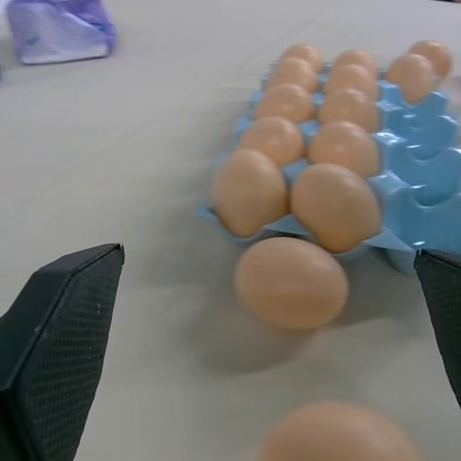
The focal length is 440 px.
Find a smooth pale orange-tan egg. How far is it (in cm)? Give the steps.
Location: (251, 192)
Opposite edges: (215, 212), (279, 170)
Apparent span = sqrt((279 - 215)^2 + (212 - 170)^2) = 77 px
Physical span ≈ 4.1 cm
Depth = focal length * physical span / apparent span = 440 * 4.1 / 77 = 23.4 cm
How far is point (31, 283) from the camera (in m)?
0.073
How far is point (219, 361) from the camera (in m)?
0.179
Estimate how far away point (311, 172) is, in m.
0.213
